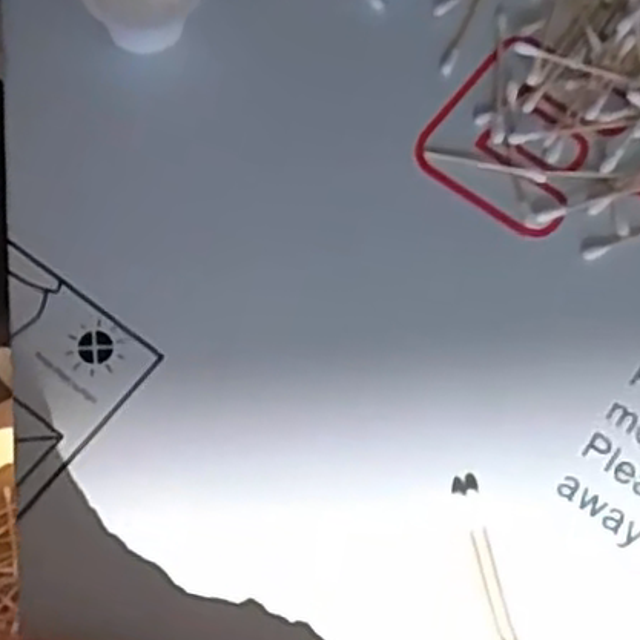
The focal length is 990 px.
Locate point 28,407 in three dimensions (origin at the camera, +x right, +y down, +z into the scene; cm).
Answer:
(-11.2, 3.4, 37.1)

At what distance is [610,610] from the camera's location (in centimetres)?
36.5

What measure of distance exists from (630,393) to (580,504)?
0.049m

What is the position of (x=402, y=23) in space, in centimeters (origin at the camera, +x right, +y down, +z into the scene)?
(3.7, -13.6, 46.6)

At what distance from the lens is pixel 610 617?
14.35 inches

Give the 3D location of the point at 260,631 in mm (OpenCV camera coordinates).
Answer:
(-22, 110, 349)

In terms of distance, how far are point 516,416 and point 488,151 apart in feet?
0.394

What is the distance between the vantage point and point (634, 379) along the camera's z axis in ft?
1.319

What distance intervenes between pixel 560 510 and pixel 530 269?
9.9cm

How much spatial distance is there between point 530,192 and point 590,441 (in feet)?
0.354

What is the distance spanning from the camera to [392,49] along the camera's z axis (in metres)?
0.462

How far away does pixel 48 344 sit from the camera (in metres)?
0.383

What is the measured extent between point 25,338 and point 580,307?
0.731 ft

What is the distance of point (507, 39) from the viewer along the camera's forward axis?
0.464m

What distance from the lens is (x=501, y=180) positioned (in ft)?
1.423

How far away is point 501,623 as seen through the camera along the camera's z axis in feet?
1.175

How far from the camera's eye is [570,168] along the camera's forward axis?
0.439 metres
